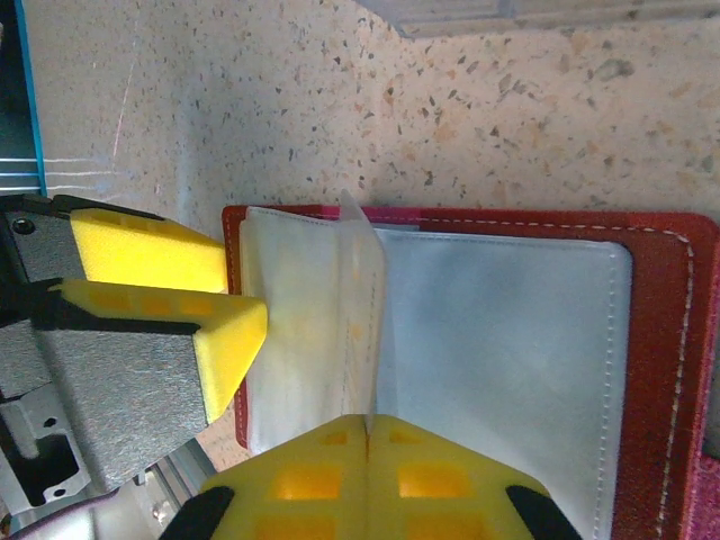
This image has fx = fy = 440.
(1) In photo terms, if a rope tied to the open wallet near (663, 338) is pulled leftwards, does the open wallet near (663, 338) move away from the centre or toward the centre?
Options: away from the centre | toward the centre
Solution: toward the centre
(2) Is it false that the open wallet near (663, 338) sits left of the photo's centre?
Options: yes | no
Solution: yes
